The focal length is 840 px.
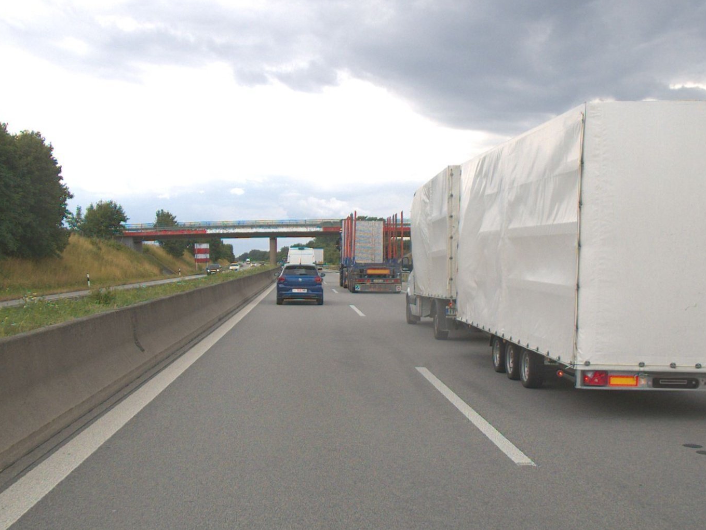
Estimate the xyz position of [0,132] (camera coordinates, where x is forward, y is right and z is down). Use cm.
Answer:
(5705, -2440, -869)

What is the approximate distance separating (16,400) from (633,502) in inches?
189

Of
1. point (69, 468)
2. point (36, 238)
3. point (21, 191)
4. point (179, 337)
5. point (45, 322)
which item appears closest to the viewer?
point (69, 468)

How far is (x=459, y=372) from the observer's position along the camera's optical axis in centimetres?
1182

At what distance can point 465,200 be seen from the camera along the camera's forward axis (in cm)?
1471

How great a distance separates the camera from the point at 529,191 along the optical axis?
1032 centimetres

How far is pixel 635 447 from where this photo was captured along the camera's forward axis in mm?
7214

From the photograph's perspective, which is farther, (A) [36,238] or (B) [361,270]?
(A) [36,238]

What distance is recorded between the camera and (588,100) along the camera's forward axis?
8.30 m

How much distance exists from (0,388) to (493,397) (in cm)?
548

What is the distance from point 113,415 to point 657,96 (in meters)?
5.83

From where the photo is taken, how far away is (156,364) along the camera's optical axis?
39.7 ft

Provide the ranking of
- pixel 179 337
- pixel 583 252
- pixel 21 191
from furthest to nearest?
pixel 21 191 → pixel 179 337 → pixel 583 252

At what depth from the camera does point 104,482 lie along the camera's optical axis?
19.0 ft

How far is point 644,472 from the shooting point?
648cm

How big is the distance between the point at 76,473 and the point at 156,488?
0.73m

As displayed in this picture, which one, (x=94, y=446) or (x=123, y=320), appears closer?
(x=94, y=446)

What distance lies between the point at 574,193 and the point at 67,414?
17.8ft

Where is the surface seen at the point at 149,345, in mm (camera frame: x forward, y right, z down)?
(12447, -3048, 1141)

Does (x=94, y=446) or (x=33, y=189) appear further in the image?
(x=33, y=189)

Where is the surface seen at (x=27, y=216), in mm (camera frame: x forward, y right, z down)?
(62811, -24723, -3523)

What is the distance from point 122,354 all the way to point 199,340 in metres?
5.71

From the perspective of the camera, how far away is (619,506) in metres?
5.45
